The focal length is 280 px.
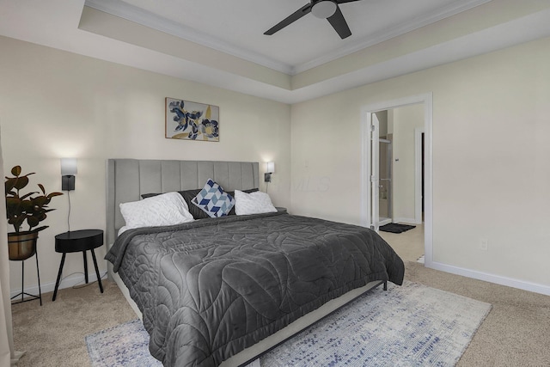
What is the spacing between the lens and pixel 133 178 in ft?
10.7

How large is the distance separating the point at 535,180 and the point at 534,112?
669 millimetres

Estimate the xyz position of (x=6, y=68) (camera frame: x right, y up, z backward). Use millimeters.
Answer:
(-2491, 1068, -2592)

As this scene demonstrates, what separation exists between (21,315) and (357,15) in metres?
4.08

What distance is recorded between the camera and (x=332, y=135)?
4527 mm

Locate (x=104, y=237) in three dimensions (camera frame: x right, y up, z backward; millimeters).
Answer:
(-1932, -613, -3166)

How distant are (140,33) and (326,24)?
1.91 meters

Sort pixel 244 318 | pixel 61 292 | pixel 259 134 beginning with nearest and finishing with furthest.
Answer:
pixel 244 318
pixel 61 292
pixel 259 134

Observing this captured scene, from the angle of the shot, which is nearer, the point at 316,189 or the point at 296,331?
the point at 296,331

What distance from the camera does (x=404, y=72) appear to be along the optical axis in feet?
11.6

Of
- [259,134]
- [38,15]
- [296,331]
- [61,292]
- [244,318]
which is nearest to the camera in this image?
[244,318]

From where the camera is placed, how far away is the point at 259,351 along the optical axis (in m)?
1.69

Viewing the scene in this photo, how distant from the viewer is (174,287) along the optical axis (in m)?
1.60

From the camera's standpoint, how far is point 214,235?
8.08 ft

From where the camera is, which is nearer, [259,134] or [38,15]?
[38,15]

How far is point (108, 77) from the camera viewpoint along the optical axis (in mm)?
3146

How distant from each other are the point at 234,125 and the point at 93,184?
6.75 feet

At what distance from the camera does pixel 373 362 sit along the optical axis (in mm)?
1735

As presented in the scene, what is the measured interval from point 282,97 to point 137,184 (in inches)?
104

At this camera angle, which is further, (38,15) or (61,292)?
(61,292)

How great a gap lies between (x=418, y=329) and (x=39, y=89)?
157 inches

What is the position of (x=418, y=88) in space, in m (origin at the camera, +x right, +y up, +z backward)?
(1.79, 1.18, -3.50)

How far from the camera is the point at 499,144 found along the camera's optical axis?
292 cm
